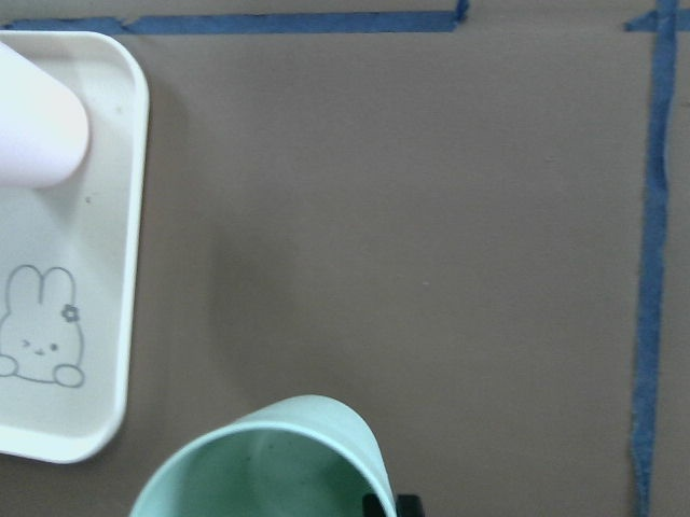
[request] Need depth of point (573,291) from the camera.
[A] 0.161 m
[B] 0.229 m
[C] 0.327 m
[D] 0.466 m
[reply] [B]
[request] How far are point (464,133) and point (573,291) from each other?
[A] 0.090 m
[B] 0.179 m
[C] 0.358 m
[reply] [A]
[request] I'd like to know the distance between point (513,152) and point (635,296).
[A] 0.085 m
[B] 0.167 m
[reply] [A]
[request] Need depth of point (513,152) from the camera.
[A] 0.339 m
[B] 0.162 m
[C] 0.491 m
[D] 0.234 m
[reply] [D]
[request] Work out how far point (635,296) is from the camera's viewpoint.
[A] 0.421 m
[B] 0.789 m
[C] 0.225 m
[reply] [C]
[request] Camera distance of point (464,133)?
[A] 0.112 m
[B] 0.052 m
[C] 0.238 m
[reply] [C]
